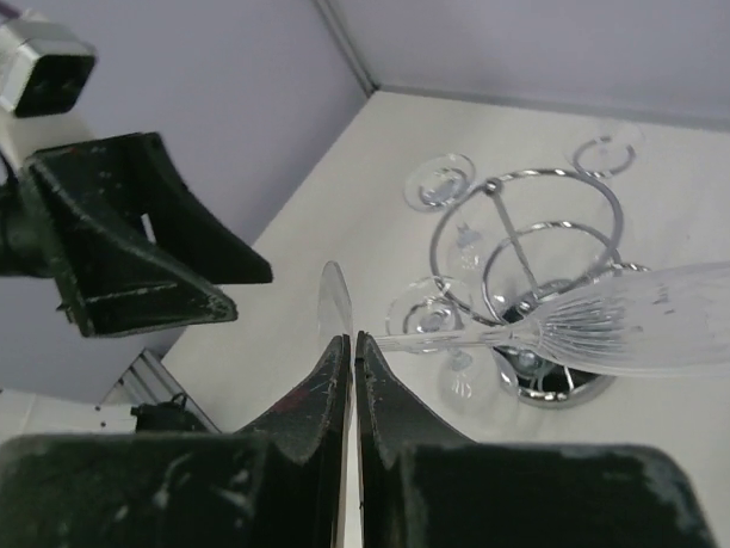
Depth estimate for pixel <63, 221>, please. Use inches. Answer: Estimated at 9.4 in.
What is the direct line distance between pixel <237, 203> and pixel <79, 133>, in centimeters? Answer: Estimated: 67.6 cm.
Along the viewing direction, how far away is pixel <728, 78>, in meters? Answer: 0.569 m, roughly.
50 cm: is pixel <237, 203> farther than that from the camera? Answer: yep
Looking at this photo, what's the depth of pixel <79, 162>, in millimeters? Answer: About 241 mm from the camera.
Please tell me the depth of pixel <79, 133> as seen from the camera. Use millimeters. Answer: Looks like 267 mm.
